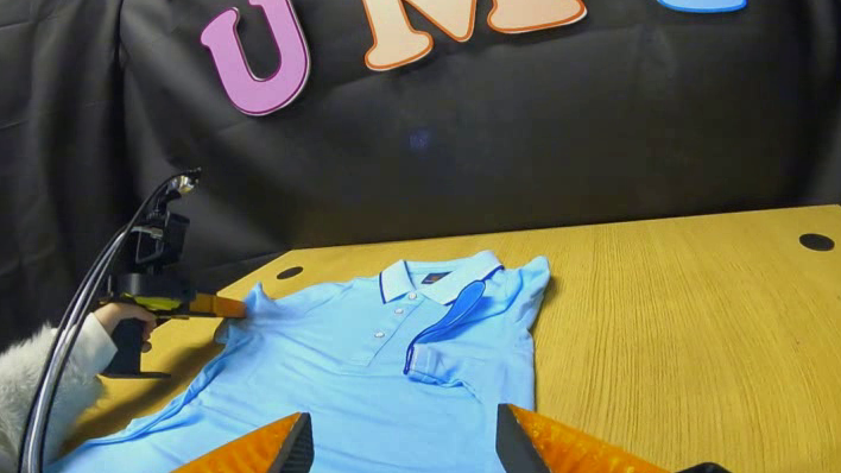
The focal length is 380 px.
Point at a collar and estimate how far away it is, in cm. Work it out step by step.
Position in the image: (465, 270)
Opposite edges: (379, 287), (489, 275)
Apparent size = √((489 − 379)² + (287 − 275)²) = 111 px
Physical size ≈ 15.0 cm
Depth = focal length × physical size / apparent size = 380 × 15.0 / 111 = 51.4 cm
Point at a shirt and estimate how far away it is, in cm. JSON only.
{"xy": [391, 353], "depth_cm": 35.9}
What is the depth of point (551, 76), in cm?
47.3
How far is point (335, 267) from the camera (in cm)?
66.0
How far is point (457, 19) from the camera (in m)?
0.481
